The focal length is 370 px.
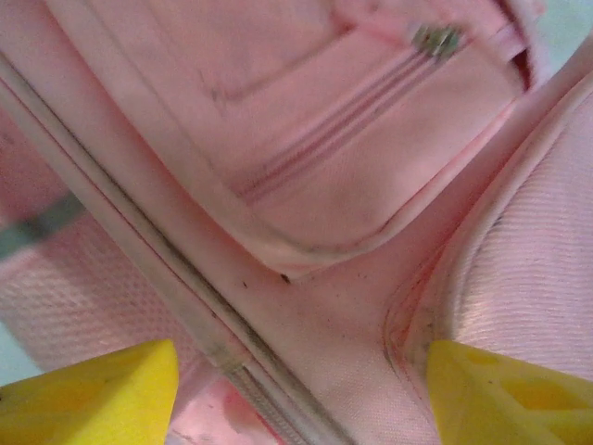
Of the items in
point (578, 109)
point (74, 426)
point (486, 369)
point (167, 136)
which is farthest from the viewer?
point (578, 109)

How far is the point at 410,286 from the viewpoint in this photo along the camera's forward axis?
11.5 centimetres

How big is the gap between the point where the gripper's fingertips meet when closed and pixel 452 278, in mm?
49

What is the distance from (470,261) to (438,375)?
36 millimetres

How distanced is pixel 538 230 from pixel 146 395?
125 millimetres

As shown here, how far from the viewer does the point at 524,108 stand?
0.137 m

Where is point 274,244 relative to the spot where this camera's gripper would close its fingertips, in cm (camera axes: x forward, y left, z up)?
(0.9, 0.7, 2.9)

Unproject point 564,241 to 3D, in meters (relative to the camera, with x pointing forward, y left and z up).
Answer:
(0.125, -0.093, -0.006)

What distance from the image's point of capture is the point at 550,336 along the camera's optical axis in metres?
0.118

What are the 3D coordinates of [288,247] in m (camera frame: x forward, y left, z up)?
(0.103, 0.002, -0.006)

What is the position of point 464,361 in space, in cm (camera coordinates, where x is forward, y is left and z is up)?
(7.9, -3.7, -3.0)

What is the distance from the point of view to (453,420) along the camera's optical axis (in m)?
0.081

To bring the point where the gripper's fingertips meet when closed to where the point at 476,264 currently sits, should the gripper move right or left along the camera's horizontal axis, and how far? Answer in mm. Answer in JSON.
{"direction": "right", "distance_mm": 52}

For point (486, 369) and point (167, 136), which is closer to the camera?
point (486, 369)

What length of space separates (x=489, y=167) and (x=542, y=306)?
5.0cm

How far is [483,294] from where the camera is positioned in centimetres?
10.6

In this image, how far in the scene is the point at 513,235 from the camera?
0.378 ft

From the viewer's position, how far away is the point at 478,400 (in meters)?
0.071

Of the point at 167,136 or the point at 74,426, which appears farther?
the point at 167,136

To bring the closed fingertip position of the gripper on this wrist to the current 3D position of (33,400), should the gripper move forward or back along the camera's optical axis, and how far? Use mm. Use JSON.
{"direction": "back", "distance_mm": 31}

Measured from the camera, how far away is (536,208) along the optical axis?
0.397 ft

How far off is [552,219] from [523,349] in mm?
45

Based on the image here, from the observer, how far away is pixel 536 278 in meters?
0.118

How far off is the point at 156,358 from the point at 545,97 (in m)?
0.161

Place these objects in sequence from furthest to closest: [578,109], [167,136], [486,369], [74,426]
1. [578,109]
2. [167,136]
3. [486,369]
4. [74,426]
